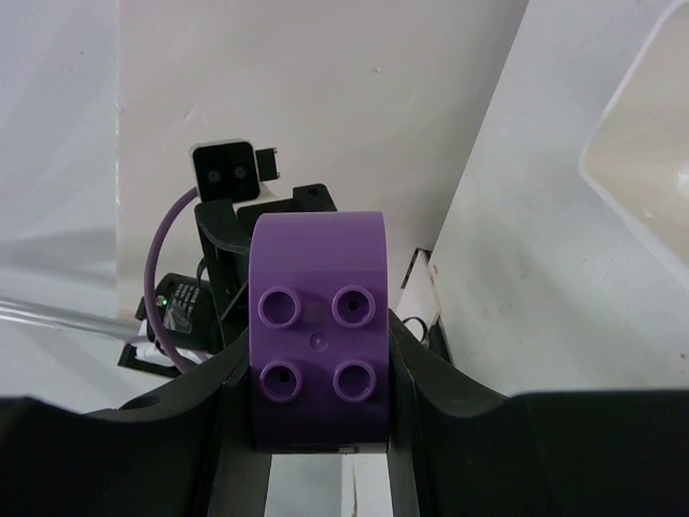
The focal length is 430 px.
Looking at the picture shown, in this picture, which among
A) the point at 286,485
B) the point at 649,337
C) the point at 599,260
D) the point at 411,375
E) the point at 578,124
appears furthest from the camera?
the point at 286,485

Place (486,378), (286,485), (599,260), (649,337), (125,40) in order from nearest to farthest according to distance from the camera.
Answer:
(649,337) → (599,260) → (486,378) → (125,40) → (286,485)

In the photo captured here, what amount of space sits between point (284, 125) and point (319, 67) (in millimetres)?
103

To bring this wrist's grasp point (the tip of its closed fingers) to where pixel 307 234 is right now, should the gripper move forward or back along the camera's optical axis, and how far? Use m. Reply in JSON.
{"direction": "back", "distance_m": 0.049}

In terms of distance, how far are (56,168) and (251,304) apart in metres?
0.851

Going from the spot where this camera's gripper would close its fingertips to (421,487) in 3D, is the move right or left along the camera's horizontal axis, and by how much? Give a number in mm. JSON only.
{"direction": "right", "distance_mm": 17}

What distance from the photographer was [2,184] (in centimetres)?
77.1

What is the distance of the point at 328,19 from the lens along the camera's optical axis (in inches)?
23.85

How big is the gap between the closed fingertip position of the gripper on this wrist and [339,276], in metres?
0.056

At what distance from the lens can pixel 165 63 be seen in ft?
2.061

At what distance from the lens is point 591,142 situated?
0.253 meters

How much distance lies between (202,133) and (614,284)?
0.611 meters

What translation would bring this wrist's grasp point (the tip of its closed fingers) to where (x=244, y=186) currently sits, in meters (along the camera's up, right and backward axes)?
(0.072, -0.067, -0.154)

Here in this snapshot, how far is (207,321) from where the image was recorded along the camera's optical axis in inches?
12.30

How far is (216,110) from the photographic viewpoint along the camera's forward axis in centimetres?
66.4

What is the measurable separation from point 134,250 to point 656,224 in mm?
795

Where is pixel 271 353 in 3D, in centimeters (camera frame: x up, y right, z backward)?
(-2.0, -1.7, -9.4)

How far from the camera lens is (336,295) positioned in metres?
0.093

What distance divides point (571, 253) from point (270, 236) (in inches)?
12.55

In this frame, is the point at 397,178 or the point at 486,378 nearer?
the point at 486,378

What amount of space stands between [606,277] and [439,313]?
331 mm

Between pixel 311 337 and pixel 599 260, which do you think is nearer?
pixel 311 337

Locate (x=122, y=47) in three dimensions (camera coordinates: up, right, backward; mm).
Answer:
(314, -330, -618)

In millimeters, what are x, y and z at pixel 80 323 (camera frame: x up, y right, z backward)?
(-123, -529, -837)

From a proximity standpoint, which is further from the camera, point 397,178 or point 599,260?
point 397,178

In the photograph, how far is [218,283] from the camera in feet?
0.796

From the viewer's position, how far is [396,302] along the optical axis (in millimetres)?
856
